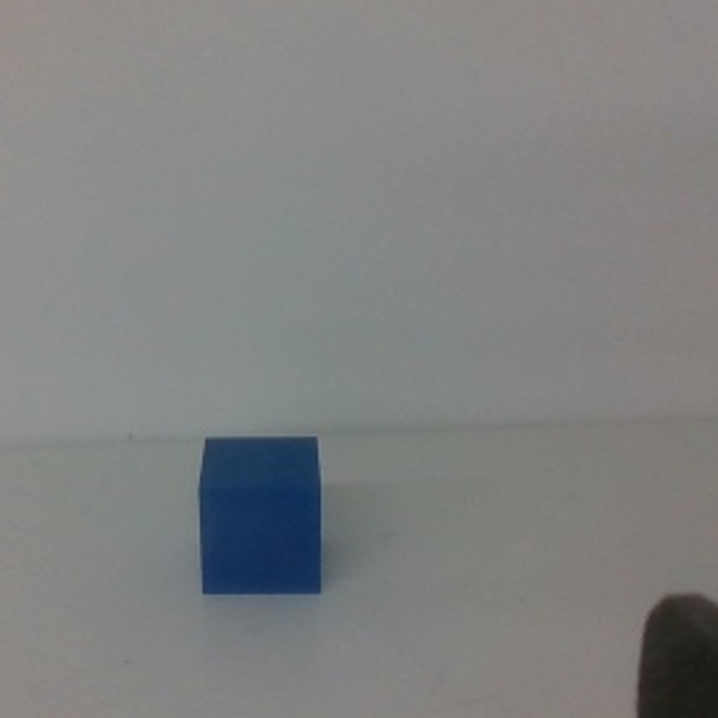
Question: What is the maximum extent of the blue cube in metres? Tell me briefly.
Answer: The span of the blue cube along its longest direction is 0.070 metres.

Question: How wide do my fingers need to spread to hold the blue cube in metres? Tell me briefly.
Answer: The blue cube has a width of 0.048 metres.

